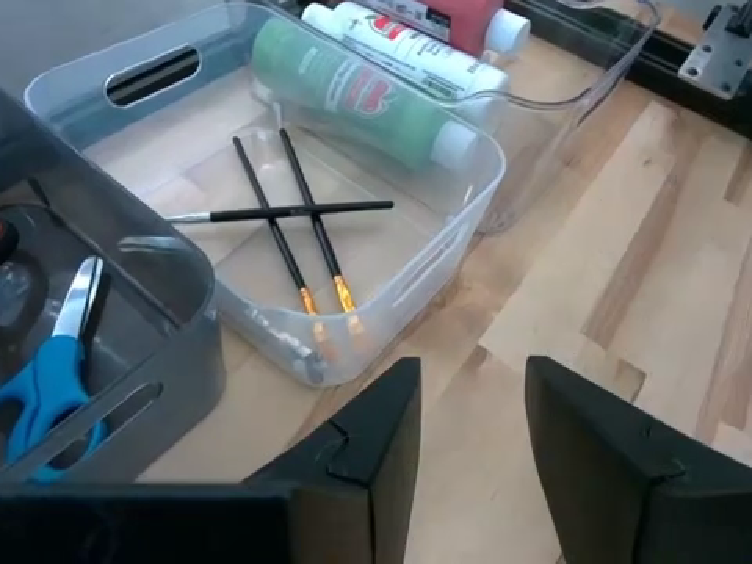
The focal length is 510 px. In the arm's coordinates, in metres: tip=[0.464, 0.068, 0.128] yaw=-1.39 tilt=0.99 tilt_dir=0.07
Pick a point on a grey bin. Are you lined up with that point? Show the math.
Grey bin: at (19, 315)
Spot straight below the gripper: (404, 520)
Error right in the picture ≈ -0.197 m
Error up in the picture ≈ 0.089 m
Picture right, in the arm's axes = (cos(yaw), sin(yaw)) = (cos(-1.39), sin(-1.39)) = (0.180, -0.984)
Picture up, in the arm's axes = (-sin(yaw), cos(yaw)) = (0.984, 0.180)
Move = error right · picture right + error up · picture up = -0.197 · (0.180, -0.984) + 0.089 · (0.984, 0.180) = (0.052, 0.210) m
Goal = tip + move = (0.464, 0.068) + (0.052, 0.210) = (0.516, 0.278) m
Length of the move = √(0.052² + 0.210²) = 0.216 m
Lined up (within 0.02 m)? 0.216 ≥ 0.02, so no
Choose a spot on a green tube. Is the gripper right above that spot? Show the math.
Green tube: at (350, 94)
Spot straight below the gripper: (404, 520)
Error right in the picture ≈ -0.046 m
Error up in the picture ≈ 0.231 m
Picture right, in the arm's axes = (cos(yaw), sin(yaw)) = (cos(-1.39), sin(-1.39)) = (0.180, -0.984)
Picture up, in the arm's axes = (-sin(yaw), cos(yaw)) = (0.984, 0.180)
Move = error right · picture right + error up · picture up = -0.046 · (0.180, -0.984) + 0.231 · (0.984, 0.180) = (0.219, 0.087) m
Goal = tip + move = (0.464, 0.068) + (0.219, 0.087) = (0.683, 0.155) m
Length of the move = √(0.219² + 0.087²) = 0.236 m
Lined up (within 0.02 m)? 0.236 ≥ 0.02, so no
